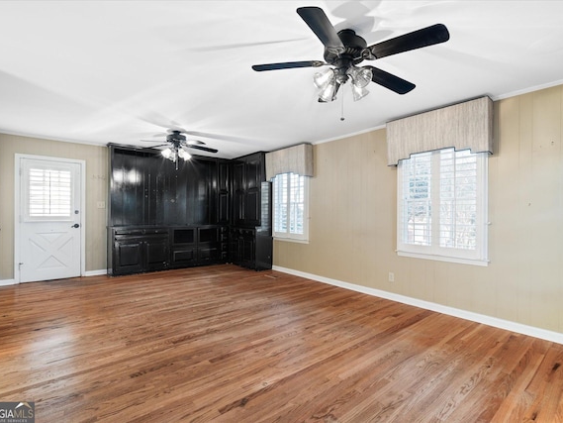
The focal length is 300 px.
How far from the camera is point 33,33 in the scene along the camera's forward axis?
2235 millimetres

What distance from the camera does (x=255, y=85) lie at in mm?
3065

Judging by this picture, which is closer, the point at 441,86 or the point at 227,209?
the point at 441,86

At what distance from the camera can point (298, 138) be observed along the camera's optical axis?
5.27 meters

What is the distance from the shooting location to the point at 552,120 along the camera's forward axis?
9.63ft

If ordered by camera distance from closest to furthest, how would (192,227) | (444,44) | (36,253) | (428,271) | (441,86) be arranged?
(444,44) → (441,86) → (428,271) → (36,253) → (192,227)

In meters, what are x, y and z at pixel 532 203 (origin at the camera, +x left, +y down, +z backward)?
(-2.63, -0.08, -3.03)

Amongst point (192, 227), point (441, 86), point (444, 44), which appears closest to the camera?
point (444, 44)

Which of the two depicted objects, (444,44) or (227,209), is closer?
(444,44)

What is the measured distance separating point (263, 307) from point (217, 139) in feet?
10.2

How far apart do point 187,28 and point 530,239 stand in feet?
12.4

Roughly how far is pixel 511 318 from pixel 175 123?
491cm

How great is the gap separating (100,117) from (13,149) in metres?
2.25

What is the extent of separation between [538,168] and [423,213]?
4.12 ft

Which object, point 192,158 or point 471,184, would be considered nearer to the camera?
point 471,184

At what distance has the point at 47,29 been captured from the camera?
219 cm

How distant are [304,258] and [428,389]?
369 centimetres

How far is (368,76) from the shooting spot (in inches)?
85.5

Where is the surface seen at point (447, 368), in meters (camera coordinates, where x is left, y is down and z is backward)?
(-1.37, 1.28, -2.40)

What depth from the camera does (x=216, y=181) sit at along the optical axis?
727cm

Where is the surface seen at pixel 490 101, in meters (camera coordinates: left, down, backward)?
(-2.33, -1.22, -3.24)

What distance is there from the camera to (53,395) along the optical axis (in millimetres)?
2032

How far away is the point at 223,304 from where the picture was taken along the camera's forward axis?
4.02 meters
